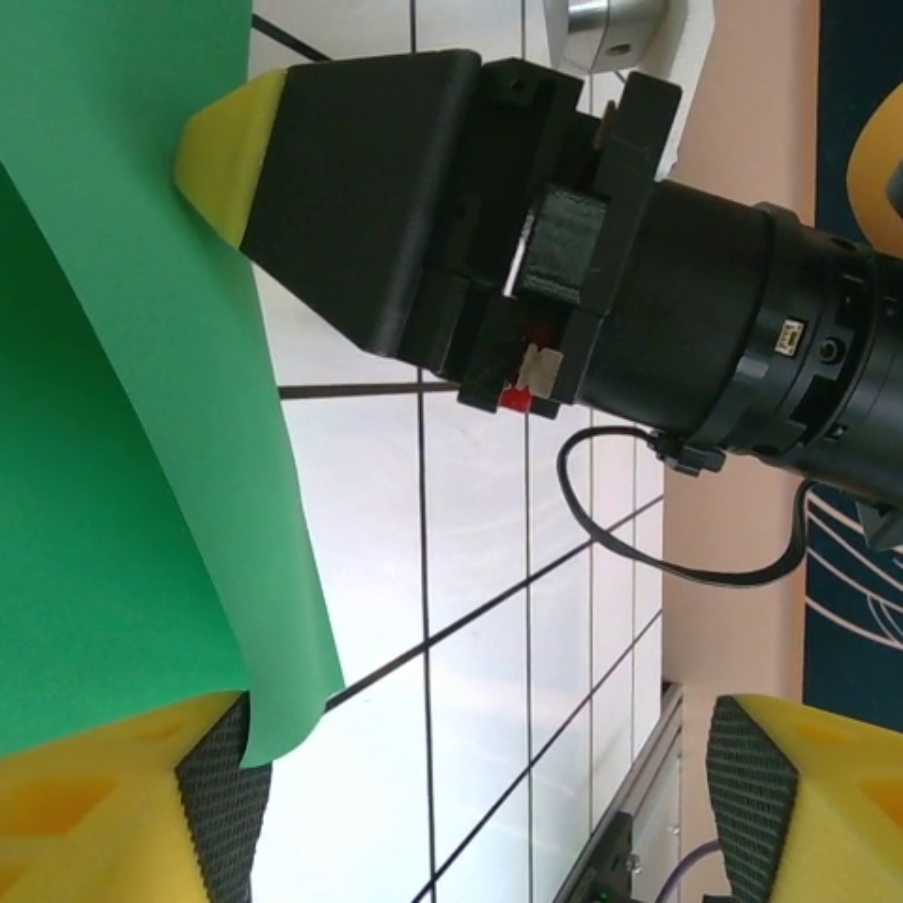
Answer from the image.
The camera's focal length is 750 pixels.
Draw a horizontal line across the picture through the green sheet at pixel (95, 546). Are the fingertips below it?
Yes.
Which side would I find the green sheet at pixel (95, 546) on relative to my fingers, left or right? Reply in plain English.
The answer is left.
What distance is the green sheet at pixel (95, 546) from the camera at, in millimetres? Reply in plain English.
Looks like 161mm.
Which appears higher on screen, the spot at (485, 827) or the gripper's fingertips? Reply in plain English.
In the image, the gripper's fingertips appear higher than the spot at (485, 827).
